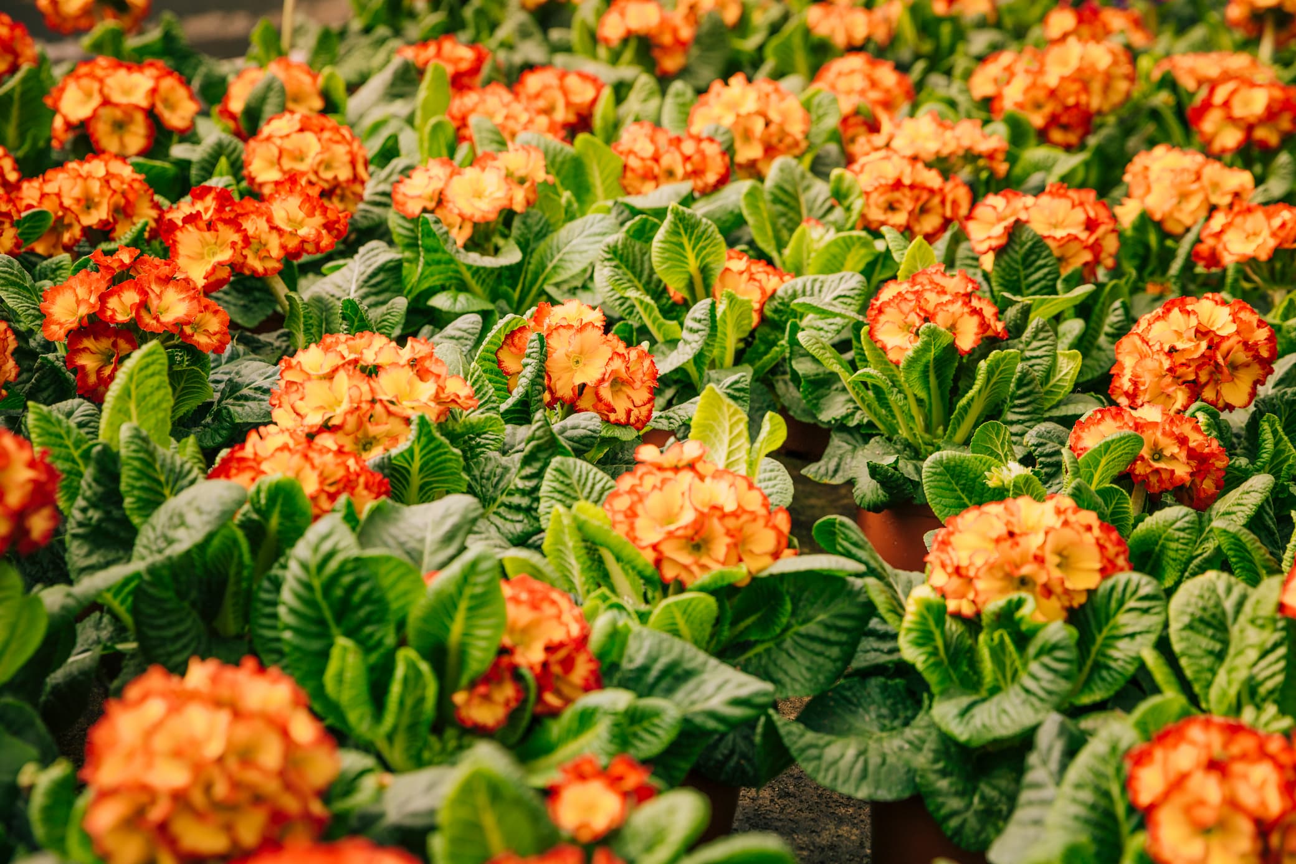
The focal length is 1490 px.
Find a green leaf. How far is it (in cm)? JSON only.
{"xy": [139, 398], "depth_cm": 77.5}
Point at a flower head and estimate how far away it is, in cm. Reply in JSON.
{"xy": [696, 514], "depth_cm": 72.1}
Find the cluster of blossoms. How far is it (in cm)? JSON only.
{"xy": [366, 390], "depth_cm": 78.9}
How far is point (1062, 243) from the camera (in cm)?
103.7
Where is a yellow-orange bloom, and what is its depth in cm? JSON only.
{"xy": [1023, 555], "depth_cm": 72.9}
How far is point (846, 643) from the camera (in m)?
0.755
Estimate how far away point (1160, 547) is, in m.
0.792
